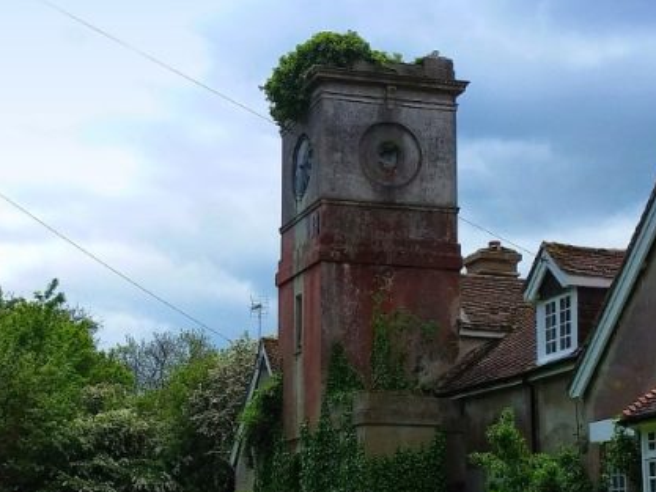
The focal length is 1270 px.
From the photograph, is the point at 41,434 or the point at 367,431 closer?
the point at 367,431

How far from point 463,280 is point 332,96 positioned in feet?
21.5

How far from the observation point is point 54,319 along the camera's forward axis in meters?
73.8

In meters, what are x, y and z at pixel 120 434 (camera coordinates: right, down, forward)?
(-7.96, 7.23, 48.40)

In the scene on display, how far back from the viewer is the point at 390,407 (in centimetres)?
2903

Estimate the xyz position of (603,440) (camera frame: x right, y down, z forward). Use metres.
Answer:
(5.02, 3.56, 23.31)

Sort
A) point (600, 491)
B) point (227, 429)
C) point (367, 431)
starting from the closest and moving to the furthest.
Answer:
1. point (600, 491)
2. point (367, 431)
3. point (227, 429)

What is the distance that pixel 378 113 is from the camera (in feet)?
105

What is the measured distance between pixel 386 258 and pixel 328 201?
1995 millimetres

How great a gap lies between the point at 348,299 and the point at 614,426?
9.47 metres

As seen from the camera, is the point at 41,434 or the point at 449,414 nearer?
the point at 449,414

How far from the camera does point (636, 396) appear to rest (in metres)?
22.4

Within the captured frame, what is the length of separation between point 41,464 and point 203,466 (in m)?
6.07

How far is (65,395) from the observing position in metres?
50.9

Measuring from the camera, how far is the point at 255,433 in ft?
110

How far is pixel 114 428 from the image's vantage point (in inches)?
1909

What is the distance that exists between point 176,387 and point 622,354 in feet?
107

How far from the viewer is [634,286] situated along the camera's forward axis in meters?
22.5

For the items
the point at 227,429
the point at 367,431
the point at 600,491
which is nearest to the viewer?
the point at 600,491

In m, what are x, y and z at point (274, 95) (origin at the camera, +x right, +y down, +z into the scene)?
(-1.40, -3.94, 33.22)

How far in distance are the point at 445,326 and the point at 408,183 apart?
371cm

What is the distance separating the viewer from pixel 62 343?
2783 inches
